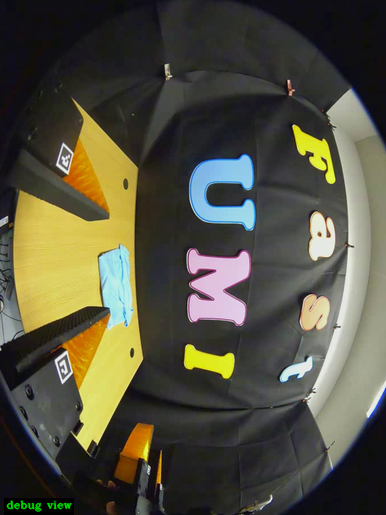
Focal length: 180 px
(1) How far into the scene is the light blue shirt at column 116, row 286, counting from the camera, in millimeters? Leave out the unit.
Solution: 670
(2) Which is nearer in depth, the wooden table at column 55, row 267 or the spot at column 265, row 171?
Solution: wooden table at column 55, row 267
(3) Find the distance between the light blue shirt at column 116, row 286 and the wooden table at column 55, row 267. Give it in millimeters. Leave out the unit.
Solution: 356
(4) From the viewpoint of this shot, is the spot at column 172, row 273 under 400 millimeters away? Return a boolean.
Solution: False
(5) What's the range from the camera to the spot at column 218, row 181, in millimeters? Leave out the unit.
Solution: 733
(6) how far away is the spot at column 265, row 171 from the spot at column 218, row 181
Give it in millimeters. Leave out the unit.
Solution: 253
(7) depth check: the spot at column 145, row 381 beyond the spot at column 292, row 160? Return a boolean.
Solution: True
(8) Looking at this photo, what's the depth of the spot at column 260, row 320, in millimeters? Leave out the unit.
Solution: 796
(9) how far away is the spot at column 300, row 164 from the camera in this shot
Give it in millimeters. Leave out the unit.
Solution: 653
